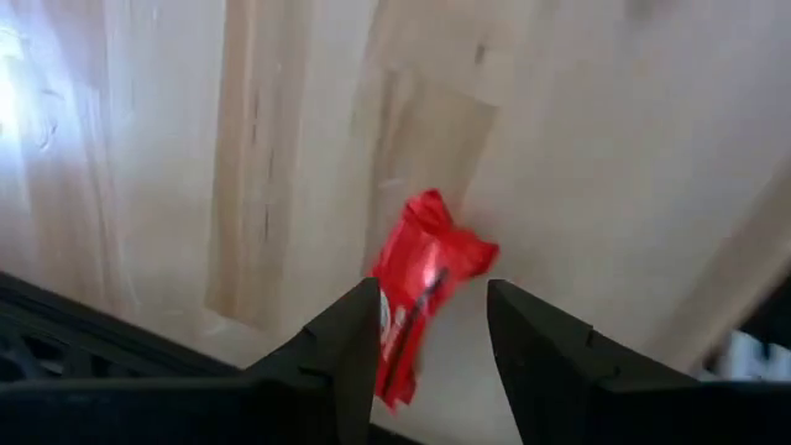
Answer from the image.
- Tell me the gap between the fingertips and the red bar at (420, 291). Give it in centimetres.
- 2.0 centimetres
